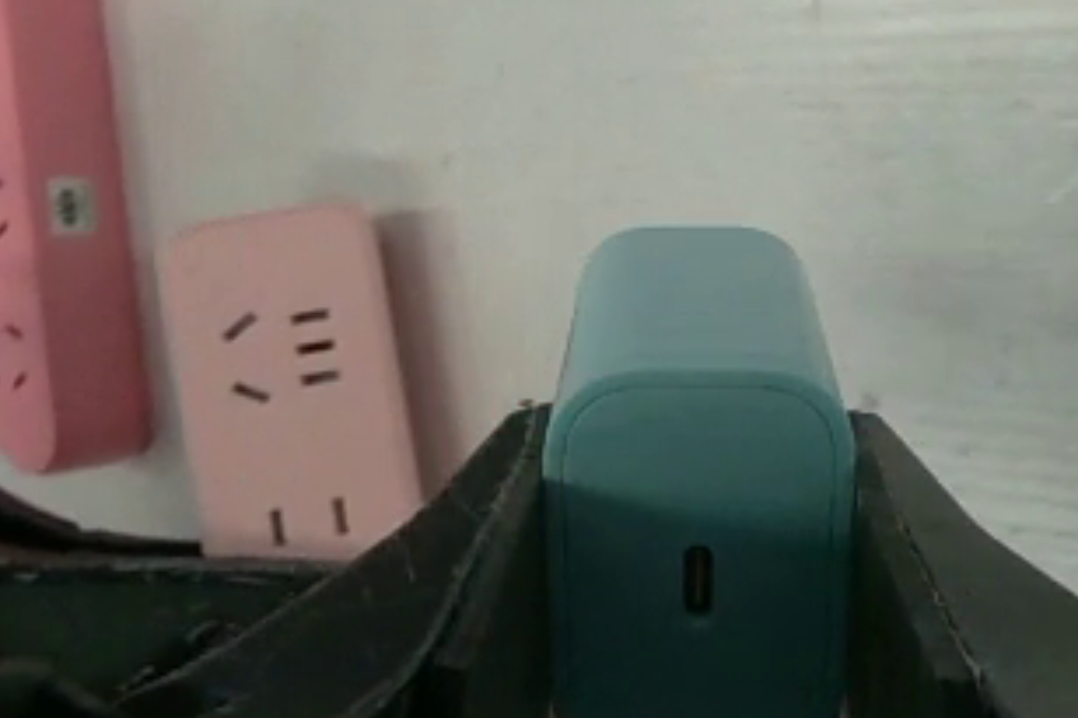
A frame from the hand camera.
**Question:** For the pale pink power strip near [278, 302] and the blue cube socket to be equally far from the camera by moving only the pale pink power strip, should the pale pink power strip go away from the camera or toward the camera?
**Answer:** toward the camera

**Question:** Which is nearer the left edge of the frame, the blue cube socket or the pale pink power strip?
**Answer:** the pale pink power strip

**Question:** Which way should a wrist camera swing, left or right, to re-center its view from the pale pink power strip to the blue cube socket?
**Answer:** right

**Question:** Is it correct to say that the blue cube socket sits nearer to the camera than the pale pink power strip?
**Answer:** yes

